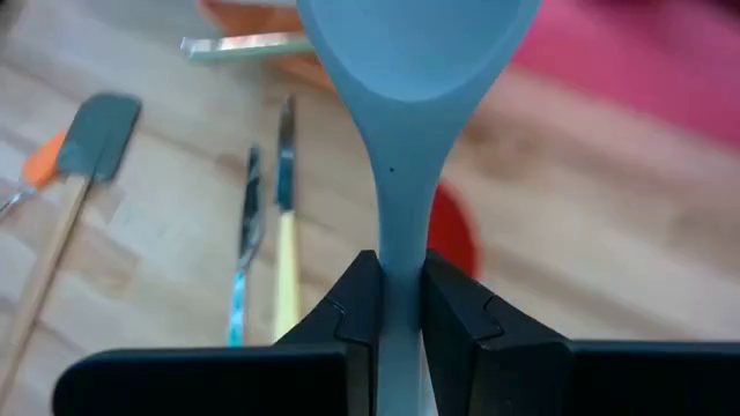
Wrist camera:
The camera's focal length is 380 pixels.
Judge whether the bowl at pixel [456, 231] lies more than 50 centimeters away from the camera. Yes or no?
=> no
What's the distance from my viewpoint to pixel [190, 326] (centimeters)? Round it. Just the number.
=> 30
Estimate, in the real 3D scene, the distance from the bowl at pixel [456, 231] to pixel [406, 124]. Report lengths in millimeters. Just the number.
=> 167
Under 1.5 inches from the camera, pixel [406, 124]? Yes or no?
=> no
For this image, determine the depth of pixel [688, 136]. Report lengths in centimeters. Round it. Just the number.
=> 27
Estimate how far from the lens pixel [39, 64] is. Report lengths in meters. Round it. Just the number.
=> 0.39
